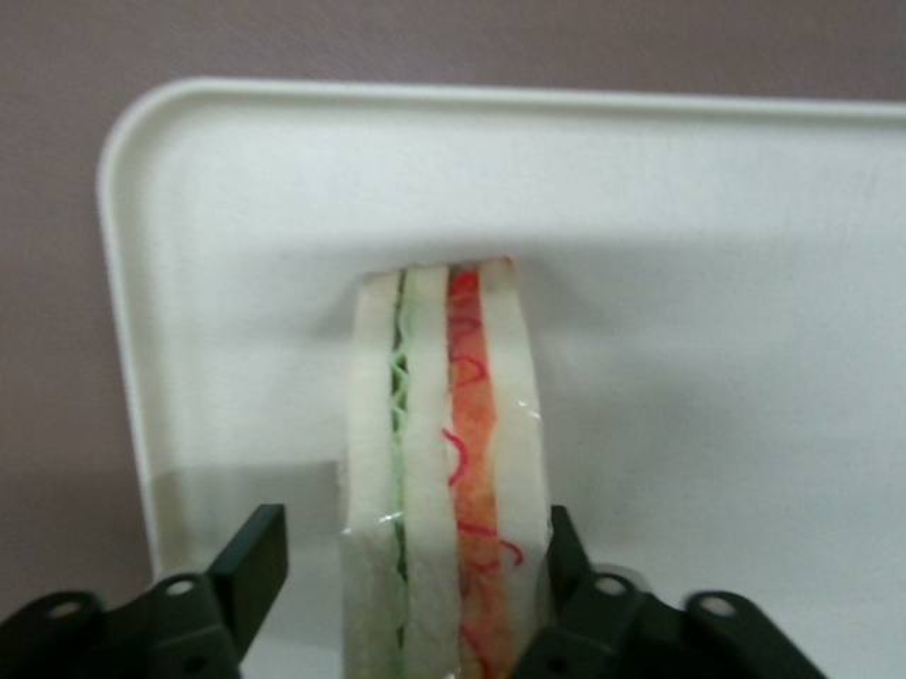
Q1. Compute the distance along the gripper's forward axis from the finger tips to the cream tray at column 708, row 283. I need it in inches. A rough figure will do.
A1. 1 inch.

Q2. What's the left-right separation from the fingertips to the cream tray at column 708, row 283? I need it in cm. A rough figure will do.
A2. Right by 10 centimeters.

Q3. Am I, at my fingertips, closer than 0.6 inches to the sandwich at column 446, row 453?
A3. Nope.

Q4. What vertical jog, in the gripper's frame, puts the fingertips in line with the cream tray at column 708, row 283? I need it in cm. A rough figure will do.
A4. The gripper should go 7 centimeters up.

